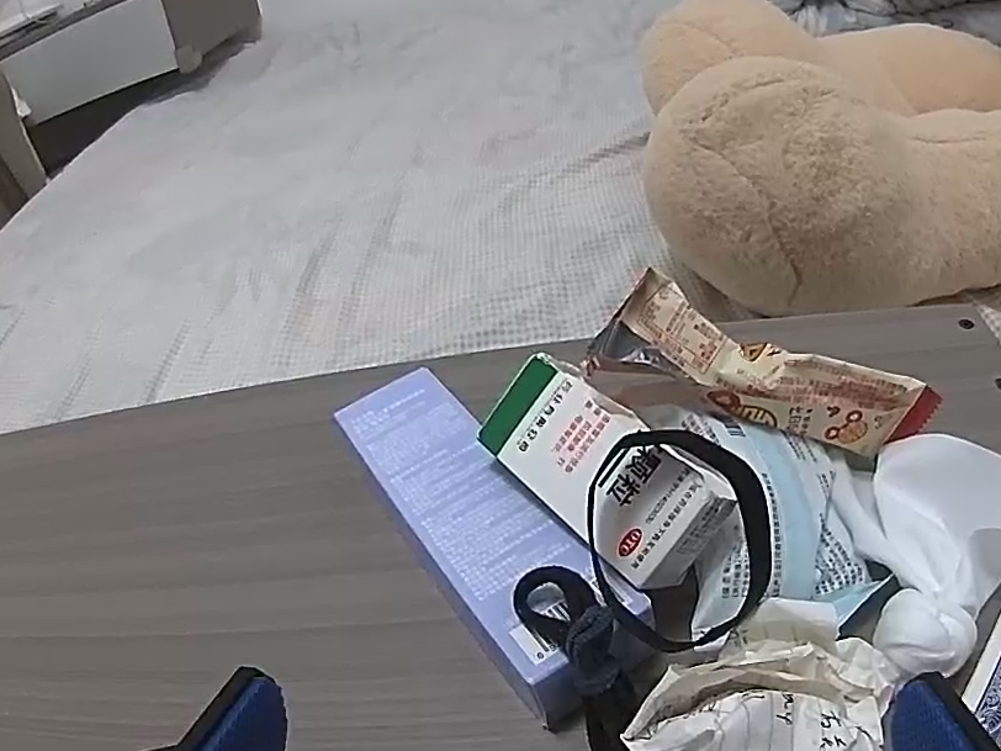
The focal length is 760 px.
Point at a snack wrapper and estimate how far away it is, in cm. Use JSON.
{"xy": [763, 368], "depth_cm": 25.2}
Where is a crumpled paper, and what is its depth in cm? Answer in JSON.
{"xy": [782, 750], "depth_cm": 16.5}
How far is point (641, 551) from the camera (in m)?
0.221
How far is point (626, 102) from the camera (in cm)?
86.8
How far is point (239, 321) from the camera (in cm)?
59.8
